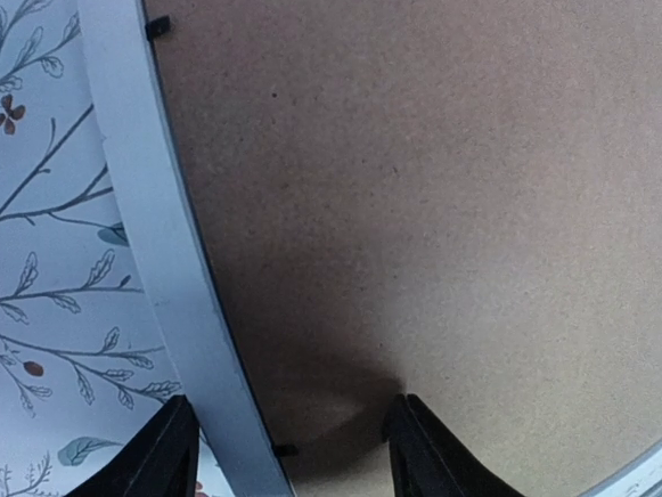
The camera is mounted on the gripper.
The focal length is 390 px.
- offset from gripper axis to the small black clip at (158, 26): left by 3.2 centimeters; up by 9.3 centimeters
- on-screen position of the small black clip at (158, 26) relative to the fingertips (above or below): above
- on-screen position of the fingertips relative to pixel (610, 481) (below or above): above
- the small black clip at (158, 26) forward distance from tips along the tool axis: 2.9 centimeters
